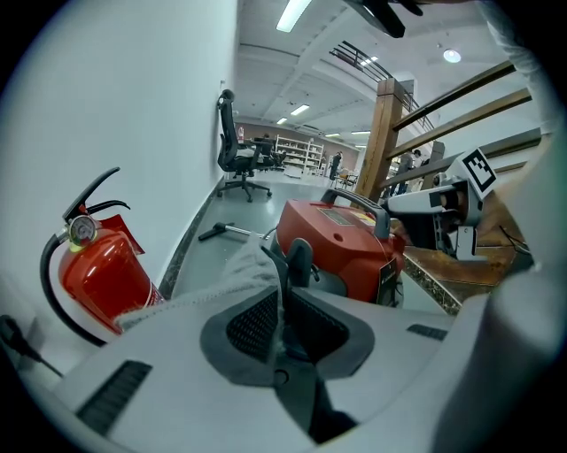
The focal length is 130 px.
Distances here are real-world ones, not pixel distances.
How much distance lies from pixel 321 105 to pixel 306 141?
5.238 ft

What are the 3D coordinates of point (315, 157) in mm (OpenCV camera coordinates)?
(1327, -2711, 4974)

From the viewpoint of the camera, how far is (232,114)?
1005 mm

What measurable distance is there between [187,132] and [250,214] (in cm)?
77.1

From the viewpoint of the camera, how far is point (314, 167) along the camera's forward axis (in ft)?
16.734

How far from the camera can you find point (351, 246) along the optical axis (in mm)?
135

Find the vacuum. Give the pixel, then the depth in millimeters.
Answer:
(341, 244), 134 millimeters

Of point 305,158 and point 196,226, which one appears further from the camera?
point 305,158

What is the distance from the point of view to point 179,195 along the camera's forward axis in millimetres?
564

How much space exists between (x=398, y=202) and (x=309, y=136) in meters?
6.062

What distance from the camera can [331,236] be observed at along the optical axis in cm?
14.3

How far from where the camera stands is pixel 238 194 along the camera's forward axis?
1.634 metres

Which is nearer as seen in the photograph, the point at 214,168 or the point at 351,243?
the point at 351,243

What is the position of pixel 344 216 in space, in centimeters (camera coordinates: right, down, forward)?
(10.4, -1.3, 21.4)

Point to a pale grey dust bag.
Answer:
(225,274)

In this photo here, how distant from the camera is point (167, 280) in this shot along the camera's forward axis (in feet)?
1.308

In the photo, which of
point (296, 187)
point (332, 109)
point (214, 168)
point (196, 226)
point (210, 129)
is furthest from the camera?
point (332, 109)

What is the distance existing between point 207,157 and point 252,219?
72.6 centimetres

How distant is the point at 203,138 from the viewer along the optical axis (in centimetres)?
84.3
